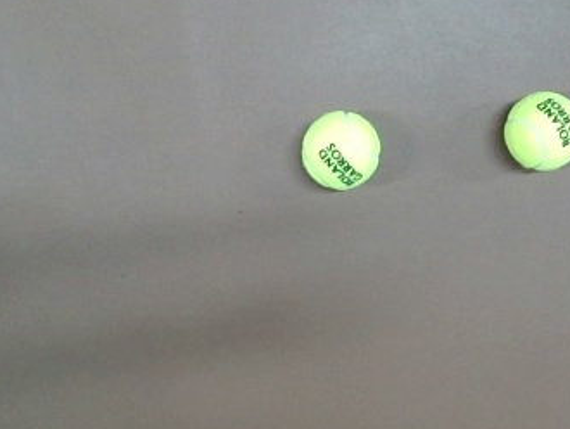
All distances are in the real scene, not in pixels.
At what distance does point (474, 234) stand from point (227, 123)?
0.254 metres

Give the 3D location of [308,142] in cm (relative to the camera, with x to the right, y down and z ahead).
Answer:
(2.1, -6.1, 57.5)

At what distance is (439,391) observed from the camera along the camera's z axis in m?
0.653

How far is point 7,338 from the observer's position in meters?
0.678

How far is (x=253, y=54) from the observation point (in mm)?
613

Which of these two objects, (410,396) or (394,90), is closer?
(394,90)

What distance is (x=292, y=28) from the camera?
606mm

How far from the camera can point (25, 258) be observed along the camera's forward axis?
26.06 inches

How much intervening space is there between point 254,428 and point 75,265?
9.37 inches

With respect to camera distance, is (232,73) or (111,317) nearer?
(232,73)

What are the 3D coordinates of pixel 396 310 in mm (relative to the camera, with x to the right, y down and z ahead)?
(109, 93, 643)

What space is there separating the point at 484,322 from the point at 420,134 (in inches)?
7.66

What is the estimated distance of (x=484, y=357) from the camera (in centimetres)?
64.4

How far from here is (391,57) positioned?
0.603 metres

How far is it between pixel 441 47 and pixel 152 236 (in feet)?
1.053

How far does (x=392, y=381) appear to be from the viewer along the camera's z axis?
2.150ft

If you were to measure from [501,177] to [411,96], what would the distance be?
114 millimetres

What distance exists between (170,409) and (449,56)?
437 millimetres

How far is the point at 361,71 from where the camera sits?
60.8cm

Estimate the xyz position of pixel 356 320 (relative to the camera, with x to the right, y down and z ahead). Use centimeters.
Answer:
(7.1, 10.4, 64.8)

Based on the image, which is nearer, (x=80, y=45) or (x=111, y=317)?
(x=80, y=45)
